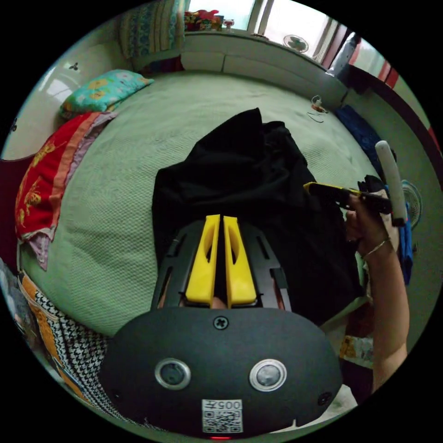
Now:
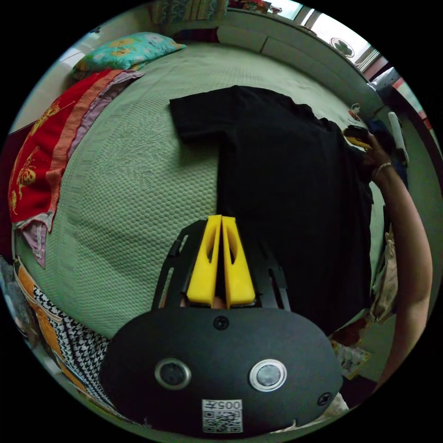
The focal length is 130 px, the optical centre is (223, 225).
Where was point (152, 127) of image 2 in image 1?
[120, 159]
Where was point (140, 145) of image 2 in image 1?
[112, 172]
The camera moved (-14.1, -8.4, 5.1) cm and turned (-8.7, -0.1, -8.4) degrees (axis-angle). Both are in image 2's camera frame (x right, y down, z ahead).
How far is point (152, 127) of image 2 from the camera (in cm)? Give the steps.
In image 1: (120, 159)
Lens distortion: too large to triangulate
Depth by eye ≈ 24.0 cm
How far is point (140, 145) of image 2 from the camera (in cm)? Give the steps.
In image 1: (112, 172)
Lens distortion: too large to triangulate
Depth by eye ≈ 23.0 cm
